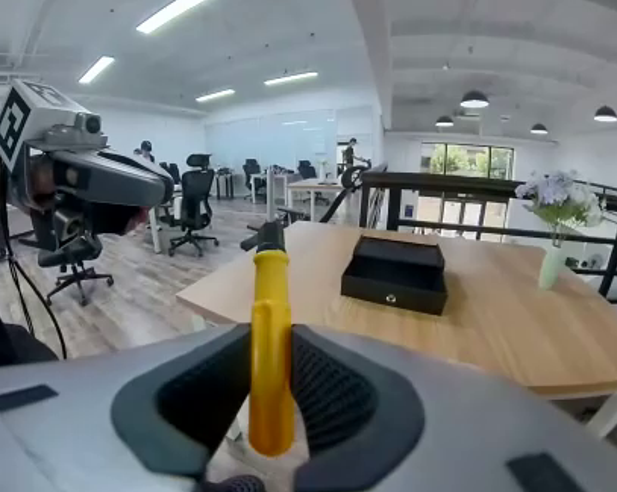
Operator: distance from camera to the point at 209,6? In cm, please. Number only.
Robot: 201
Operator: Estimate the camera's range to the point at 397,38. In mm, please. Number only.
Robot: 3012
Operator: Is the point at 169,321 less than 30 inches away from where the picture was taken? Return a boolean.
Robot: False
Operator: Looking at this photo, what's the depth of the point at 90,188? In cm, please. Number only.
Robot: 13
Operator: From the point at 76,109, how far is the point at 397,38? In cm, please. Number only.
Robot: 488
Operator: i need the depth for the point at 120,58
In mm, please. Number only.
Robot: 2532
